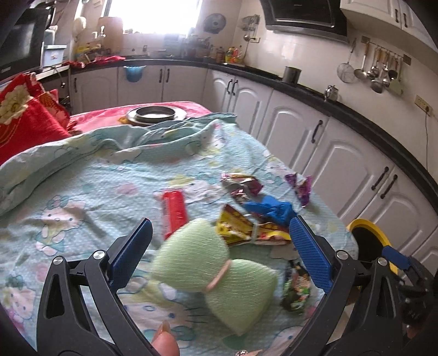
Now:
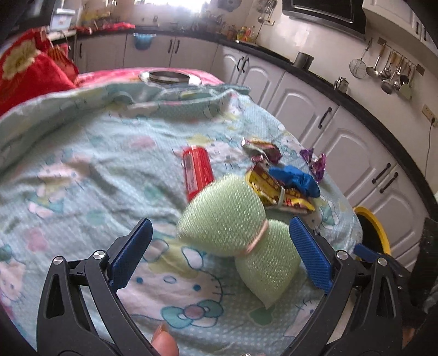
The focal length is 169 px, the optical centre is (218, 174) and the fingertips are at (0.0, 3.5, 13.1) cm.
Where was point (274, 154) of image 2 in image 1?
[254, 185]
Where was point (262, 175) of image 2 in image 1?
[235, 214]
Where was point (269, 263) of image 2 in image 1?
[235, 298]
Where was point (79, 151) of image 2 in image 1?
[74, 198]
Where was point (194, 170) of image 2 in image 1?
[169, 214]
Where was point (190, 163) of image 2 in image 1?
[166, 207]
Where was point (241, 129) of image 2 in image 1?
[222, 163]
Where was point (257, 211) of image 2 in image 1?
[219, 253]
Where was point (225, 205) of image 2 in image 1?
[187, 250]
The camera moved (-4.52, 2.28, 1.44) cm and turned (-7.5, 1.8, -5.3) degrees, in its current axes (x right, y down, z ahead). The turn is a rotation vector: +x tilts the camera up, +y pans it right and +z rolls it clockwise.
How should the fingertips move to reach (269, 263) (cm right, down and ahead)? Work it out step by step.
In image 1: (235, 298)
Lens distortion: too large to triangulate
Estimated depth: about 12.6 cm
Right of the camera: about 4.4 cm
Down from the camera: about 7.6 cm
Offset = (right, down, depth) - fingertips = (4.4, 7.6, 12.6) - (0.0, 3.5, 13.1) = (4.4, 4.1, -0.5) cm
Between the fingers? no
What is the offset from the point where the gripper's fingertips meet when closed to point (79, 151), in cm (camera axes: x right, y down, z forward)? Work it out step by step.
In image 1: (74, 198)
Lens distortion: too large to triangulate
Estimated depth: about 17.6 cm
Right of the camera: about -19.6 cm
Down from the camera: about -3.2 cm
Offset = (right, down, depth) - fingertips = (-19.6, -3.2, 17.6) - (0.0, 3.5, 13.1) = (-19.6, -6.7, 4.5) cm
Between the fingers? no
